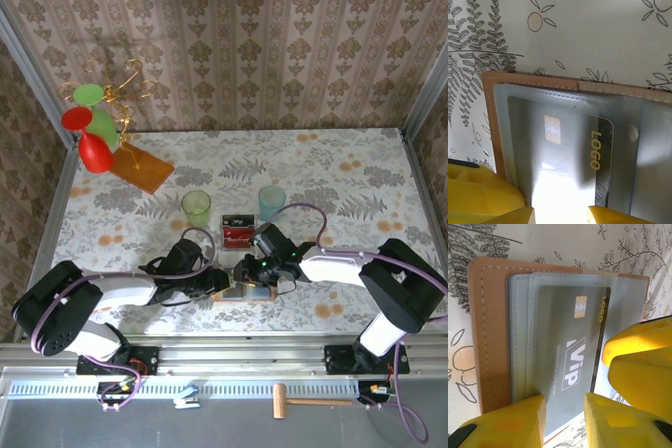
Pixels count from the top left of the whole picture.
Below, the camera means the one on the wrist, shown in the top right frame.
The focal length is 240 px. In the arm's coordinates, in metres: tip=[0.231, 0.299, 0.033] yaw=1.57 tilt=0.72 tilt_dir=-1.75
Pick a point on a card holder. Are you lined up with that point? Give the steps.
Card holder: at (492, 114)
Where the gripper would land if lowered vertically: (585, 199)
Gap right in the picture: about -0.059 m
Gap up in the picture: about 0.029 m
Picture right, in the arm's axes = (cos(yaw), sin(yaw)) = (cos(1.57), sin(1.57)) = (0.001, 1.000)
Picture up, in the arm's axes = (-sin(yaw), cos(yaw)) = (-1.000, 0.001)
Move = gap right * picture right + gap up * picture up = -0.059 * (0.001, 1.000) + 0.029 * (-1.000, 0.001) = (-0.029, -0.059) m
Goal = tip + move = (0.231, 0.299) + (-0.029, -0.059) = (0.202, 0.240) m
Distance to move = sqrt((-0.029)^2 + (-0.059)^2) = 0.066 m
Lined up (within 0.02 m)? 0.066 >= 0.02, so no
